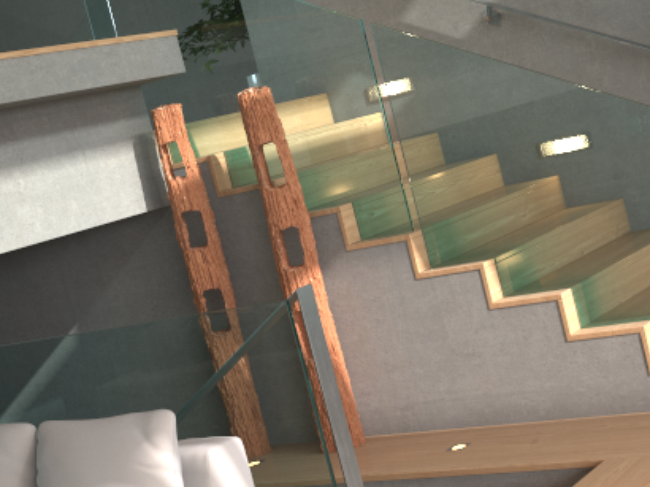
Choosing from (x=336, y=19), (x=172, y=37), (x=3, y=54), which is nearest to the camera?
(x=3, y=54)

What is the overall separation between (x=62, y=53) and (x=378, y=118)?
133 cm

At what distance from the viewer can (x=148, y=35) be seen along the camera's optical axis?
6273mm

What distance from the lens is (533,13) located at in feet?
22.6

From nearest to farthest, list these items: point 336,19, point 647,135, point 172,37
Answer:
1. point 647,135
2. point 336,19
3. point 172,37

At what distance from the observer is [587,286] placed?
556 centimetres

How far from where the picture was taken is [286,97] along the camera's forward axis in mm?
6245

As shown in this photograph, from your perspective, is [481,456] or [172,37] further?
[172,37]

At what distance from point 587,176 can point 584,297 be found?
496 millimetres

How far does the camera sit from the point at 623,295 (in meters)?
5.47

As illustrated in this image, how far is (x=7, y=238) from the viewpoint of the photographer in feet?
19.3

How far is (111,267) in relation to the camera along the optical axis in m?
6.99

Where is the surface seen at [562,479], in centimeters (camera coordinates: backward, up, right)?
(-508, -87, 87)

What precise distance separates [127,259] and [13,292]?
0.87m

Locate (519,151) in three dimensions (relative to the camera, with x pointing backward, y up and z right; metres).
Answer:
(-5.61, 0.37, 0.78)

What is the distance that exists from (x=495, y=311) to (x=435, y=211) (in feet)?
1.66

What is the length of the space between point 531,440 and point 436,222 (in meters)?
1.03

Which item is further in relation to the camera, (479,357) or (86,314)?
(86,314)

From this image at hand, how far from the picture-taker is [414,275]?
5.94m

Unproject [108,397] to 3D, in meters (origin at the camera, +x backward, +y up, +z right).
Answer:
(-4.18, -0.45, -0.63)

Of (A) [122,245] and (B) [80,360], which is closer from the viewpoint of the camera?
(B) [80,360]

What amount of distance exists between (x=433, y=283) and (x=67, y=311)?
2.23 metres

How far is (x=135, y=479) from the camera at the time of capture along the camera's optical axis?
318 centimetres
